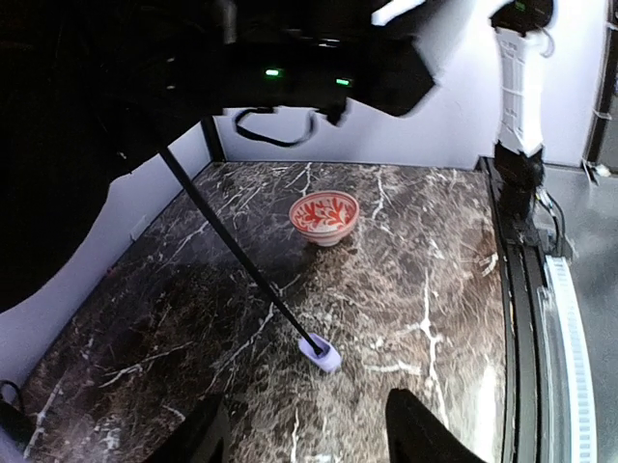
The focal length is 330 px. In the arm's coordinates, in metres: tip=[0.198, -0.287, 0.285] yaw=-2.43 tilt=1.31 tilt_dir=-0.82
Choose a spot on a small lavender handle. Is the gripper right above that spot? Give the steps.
Small lavender handle: at (319, 354)
Where the gripper would land: below the image
Error right in the image ~ -0.026 m
Error up in the image ~ 0.165 m
Image right, in the arm's axes = (cos(yaw), sin(yaw)) = (cos(-2.43), sin(-2.43)) = (-0.757, -0.653)
Image up, in the arm's axes = (-sin(yaw), cos(yaw)) = (0.653, -0.757)
Move = error right * image right + error up * image up = -0.026 * (-0.757, -0.653) + 0.165 * (0.653, -0.757) = (0.127, -0.108) m
New position = tip + move = (0.198, -0.287) + (0.127, -0.108) = (0.325, -0.395) m
Distance to move = sqrt(0.127**2 + (-0.108)**2) = 0.167 m
Lined up (within 0.02 m)? 0.167 >= 0.02, so no
